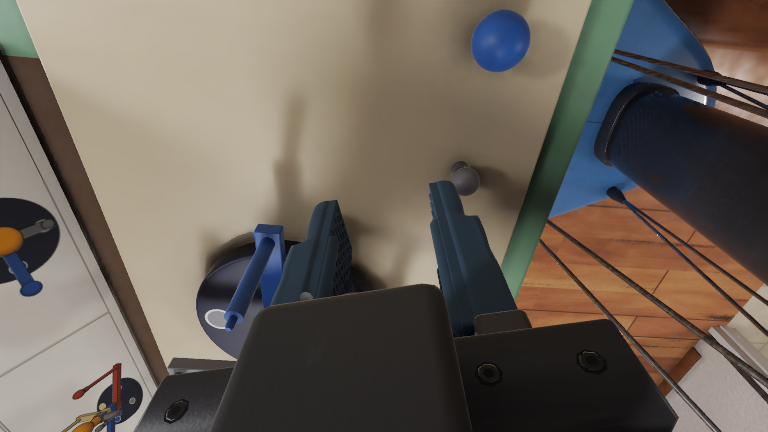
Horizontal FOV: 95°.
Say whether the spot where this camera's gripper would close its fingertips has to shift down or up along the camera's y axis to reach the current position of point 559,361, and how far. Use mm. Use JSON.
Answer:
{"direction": "down", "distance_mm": 25}

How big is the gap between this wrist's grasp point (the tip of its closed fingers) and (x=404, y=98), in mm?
89

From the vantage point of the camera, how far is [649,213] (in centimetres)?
121.2

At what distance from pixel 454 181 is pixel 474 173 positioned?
1.3 cm

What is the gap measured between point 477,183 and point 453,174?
1.6 centimetres

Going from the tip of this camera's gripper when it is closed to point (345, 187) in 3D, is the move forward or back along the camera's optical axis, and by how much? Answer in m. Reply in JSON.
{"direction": "forward", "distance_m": 0.085}

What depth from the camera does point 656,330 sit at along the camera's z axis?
1.537 meters

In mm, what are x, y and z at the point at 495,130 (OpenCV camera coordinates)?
(70, -53, 222)

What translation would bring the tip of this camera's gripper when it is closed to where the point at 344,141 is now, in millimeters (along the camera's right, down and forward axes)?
(-27, -48, 67)

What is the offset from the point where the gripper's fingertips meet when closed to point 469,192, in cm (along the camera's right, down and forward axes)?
(5.0, -1.5, 5.8)

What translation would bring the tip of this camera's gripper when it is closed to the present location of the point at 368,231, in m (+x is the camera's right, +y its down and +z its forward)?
(-0.013, 0.011, 0.105)

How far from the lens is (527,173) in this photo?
23.8cm

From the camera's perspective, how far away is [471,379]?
0.064m

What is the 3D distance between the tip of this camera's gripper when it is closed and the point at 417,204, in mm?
95

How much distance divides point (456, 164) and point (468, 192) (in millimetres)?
24

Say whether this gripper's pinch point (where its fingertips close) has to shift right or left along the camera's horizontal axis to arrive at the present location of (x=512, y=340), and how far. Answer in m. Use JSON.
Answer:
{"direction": "right", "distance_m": 0.023}

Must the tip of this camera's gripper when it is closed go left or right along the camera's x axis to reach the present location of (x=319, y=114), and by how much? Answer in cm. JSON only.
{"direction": "left", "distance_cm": 4.1}

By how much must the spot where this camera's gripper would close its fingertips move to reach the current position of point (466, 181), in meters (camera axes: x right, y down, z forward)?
(0.048, -0.021, 0.055)

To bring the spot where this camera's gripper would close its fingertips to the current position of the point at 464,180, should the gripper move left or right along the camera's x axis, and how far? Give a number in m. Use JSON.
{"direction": "right", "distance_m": 0.047}

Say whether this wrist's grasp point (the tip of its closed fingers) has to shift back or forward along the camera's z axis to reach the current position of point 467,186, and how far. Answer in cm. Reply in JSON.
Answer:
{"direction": "forward", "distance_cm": 5.5}
